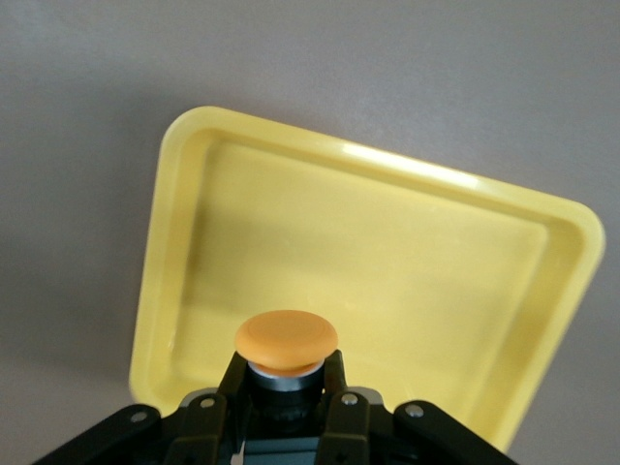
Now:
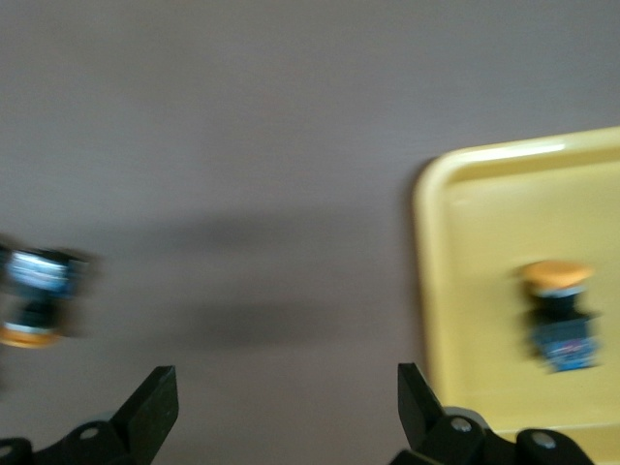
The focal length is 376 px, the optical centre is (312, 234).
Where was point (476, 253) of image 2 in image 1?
[222, 219]
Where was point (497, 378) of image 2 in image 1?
[209, 338]
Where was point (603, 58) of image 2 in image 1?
[400, 75]
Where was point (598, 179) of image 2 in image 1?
[356, 192]
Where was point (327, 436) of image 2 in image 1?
[36, 339]
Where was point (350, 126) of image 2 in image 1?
[129, 37]
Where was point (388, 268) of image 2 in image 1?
[132, 202]
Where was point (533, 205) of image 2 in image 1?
[289, 194]
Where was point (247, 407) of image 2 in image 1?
out of view
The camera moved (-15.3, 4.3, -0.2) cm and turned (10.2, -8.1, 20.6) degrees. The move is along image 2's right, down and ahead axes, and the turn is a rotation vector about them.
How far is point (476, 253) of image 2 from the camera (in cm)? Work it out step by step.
Same point in image 1: (222, 219)
Lens distortion: small
With the camera's turn undone = (222, 219) rotated by (-10.2, 8.1, -20.6) degrees = (287, 308)
Disparity in x = 287 - 476 = -189 px
Pixels from centre = 287 - 312 = -25 px
Depth = (focal length * move right - pixels from centre * move ahead) / disparity = (376 * (-15.3) - (-25) * (-0.2)) / (-189) = (-5752.8 - 5) / (-189) = -5757.8 / (-189) = 30.5 cm
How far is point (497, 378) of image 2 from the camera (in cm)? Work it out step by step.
Same point in image 1: (209, 338)
Lens distortion: small
With the camera's turn undone = (209, 338) rotated by (-10.2, 8.1, -20.6) degrees = (315, 433)
Disparity in x = 315 - 497 = -182 px
Pixels from centre = 315 - 312 = 3 px
Depth = (focal length * move right - pixels from centre * move ahead) / disparity = (376 * (-15.3) - 3 * (-0.2)) / (-182) = (-5752.8 - (-0.6)) / (-182) = -5752.2 / (-182) = 31.6 cm
